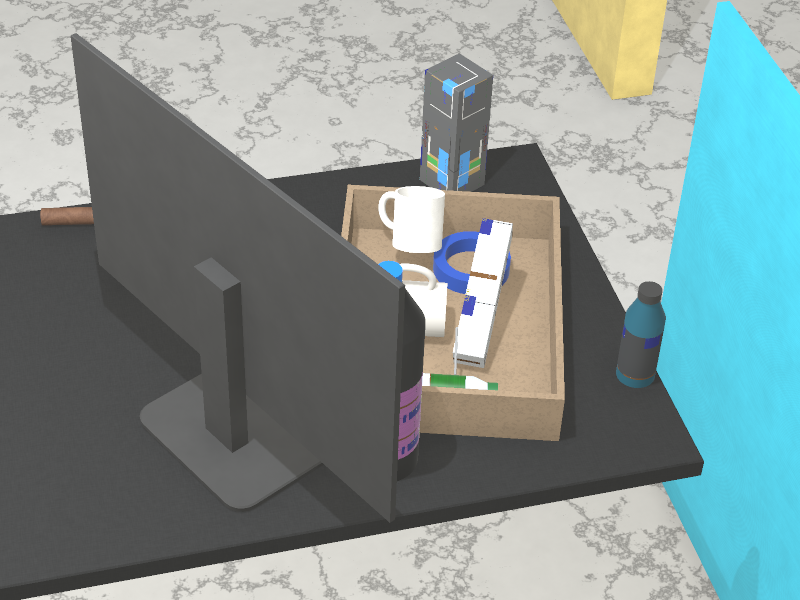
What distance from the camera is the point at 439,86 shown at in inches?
90.94

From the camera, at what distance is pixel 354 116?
3804mm

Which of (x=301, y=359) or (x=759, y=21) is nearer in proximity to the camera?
(x=301, y=359)

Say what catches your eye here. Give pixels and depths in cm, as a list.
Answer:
- box [455,125]: 232.2 cm
- mug [415,218]: 224.1 cm

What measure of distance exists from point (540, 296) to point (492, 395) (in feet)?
0.94

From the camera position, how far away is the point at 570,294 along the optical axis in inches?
89.53

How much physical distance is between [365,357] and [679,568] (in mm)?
1316

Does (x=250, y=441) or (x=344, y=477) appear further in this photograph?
(x=250, y=441)

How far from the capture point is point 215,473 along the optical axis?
199.8cm

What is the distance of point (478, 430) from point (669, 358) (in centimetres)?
88.7

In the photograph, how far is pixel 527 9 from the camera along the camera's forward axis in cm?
416.5

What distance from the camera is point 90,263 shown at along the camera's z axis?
229.2 cm

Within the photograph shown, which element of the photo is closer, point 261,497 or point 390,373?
point 390,373

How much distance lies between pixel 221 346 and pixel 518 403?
0.38 meters

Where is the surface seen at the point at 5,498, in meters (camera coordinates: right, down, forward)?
(-0.475, 0.239, 1.972)

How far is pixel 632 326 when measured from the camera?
81.85 inches

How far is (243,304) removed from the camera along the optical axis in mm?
1878

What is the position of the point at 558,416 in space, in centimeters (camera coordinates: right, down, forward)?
(19.7, 14.5, 203.8)
